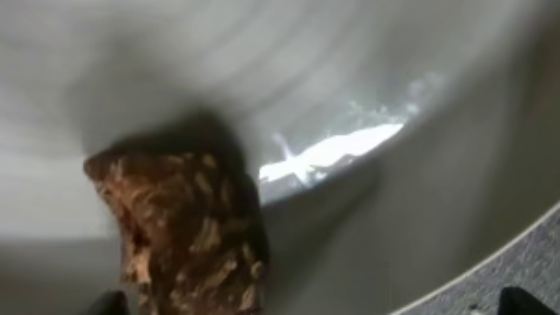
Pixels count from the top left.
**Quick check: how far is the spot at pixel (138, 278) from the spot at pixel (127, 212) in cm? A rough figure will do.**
1 cm

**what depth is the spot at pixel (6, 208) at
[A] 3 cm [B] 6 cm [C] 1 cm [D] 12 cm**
D

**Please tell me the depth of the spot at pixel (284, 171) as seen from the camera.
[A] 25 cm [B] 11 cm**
B

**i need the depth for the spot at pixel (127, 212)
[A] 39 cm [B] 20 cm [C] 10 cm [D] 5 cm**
C

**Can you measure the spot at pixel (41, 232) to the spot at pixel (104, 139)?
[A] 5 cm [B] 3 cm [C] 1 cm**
B

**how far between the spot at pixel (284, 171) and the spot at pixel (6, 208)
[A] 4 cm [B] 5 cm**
B

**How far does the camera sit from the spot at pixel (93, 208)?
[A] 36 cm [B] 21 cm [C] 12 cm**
C

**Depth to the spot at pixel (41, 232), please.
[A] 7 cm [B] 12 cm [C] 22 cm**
B

